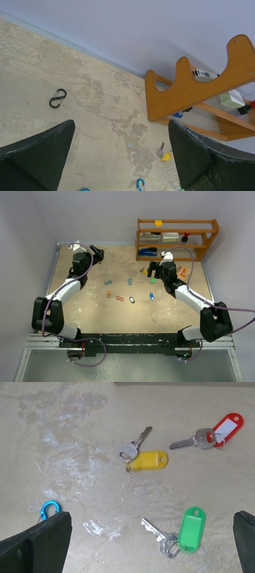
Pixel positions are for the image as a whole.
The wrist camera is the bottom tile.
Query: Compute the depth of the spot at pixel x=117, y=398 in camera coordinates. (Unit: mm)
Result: 356 millimeters
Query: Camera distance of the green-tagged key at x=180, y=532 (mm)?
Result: 283 millimeters
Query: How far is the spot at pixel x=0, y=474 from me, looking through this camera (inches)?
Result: 14.5 inches
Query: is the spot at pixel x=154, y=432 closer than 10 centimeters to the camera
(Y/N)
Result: N
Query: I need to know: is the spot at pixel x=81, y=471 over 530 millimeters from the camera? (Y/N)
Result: N
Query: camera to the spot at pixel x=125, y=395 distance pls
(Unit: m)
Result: 0.354 meters
